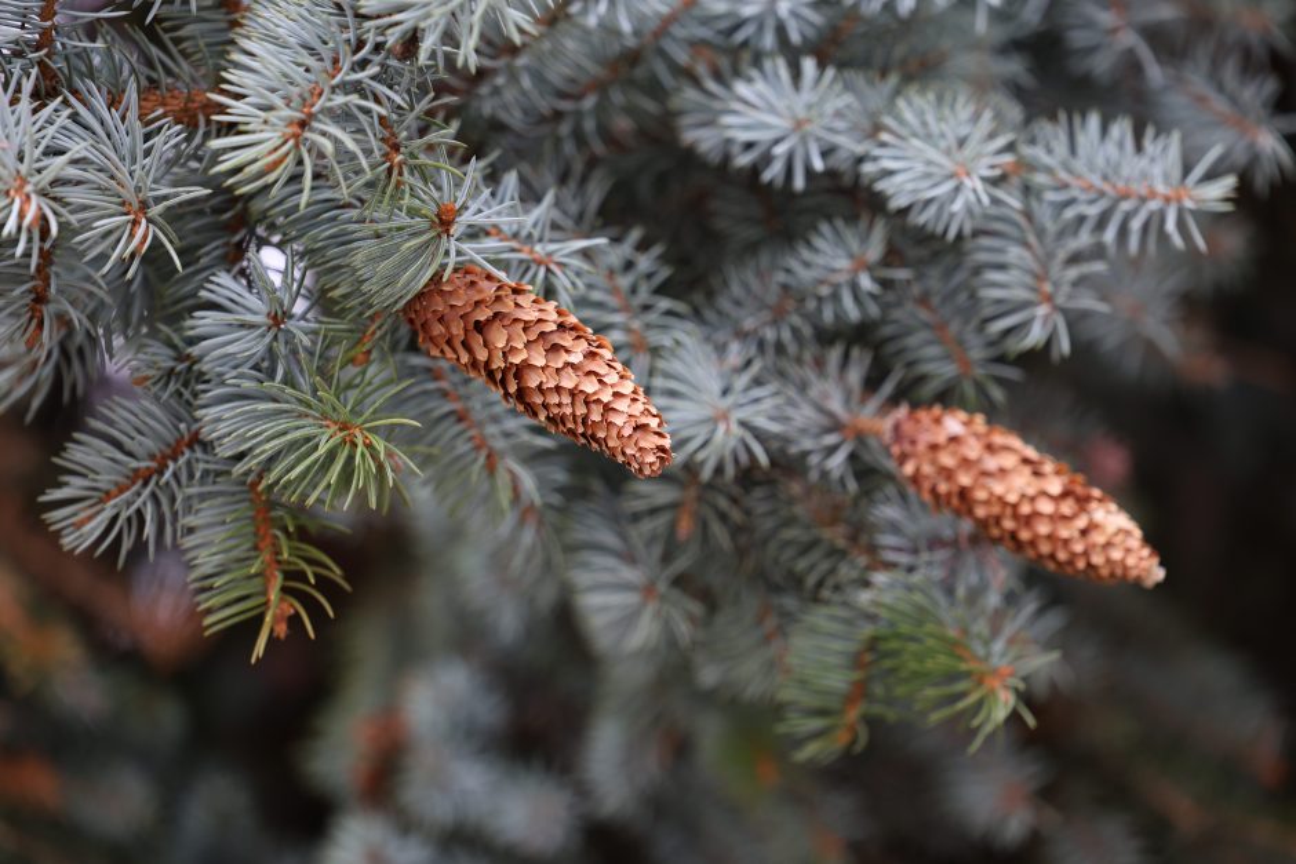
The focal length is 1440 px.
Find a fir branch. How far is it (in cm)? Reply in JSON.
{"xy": [309, 437], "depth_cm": 33.3}
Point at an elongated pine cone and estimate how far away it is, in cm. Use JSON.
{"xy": [1018, 496], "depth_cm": 37.2}
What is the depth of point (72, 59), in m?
0.345
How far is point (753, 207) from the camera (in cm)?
44.1
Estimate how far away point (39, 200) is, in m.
0.309
